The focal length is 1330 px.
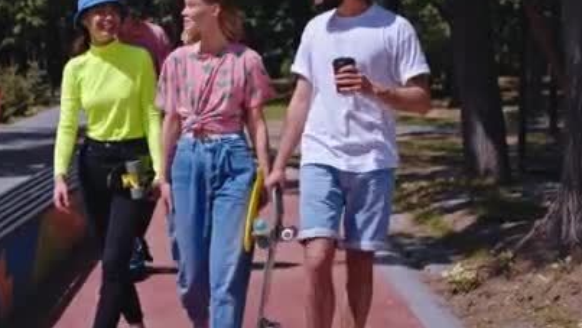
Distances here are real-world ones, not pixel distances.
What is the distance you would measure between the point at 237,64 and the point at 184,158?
0.48 metres

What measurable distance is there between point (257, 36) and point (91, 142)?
51094 millimetres

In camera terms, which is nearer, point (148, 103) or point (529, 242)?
point (148, 103)

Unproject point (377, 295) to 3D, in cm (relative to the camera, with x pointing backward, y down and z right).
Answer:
(-834, 82, 54)

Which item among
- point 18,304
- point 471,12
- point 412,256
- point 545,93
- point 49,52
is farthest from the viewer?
point 49,52

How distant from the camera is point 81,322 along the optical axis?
7.60 m

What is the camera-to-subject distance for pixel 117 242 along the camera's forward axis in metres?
6.07

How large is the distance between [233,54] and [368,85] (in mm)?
863

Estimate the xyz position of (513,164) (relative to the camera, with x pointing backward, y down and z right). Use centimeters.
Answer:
(-1796, 0, 297)

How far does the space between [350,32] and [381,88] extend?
0.29 m

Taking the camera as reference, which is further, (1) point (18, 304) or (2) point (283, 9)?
(2) point (283, 9)

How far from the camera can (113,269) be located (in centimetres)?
611

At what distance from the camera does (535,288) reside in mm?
7718

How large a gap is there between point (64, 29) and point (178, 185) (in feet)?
154

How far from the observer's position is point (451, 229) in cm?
1111

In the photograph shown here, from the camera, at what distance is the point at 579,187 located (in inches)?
311

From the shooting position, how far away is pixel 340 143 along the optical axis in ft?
17.9

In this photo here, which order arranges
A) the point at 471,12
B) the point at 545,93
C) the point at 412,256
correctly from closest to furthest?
1. the point at 412,256
2. the point at 471,12
3. the point at 545,93

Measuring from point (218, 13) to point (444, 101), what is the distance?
3727 centimetres

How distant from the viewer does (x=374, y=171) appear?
17.9 feet

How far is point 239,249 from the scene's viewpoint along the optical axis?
5805 mm

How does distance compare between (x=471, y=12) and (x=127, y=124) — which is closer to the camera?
(x=127, y=124)

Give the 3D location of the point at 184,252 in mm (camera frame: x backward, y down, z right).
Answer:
(-5969, 395, -479)
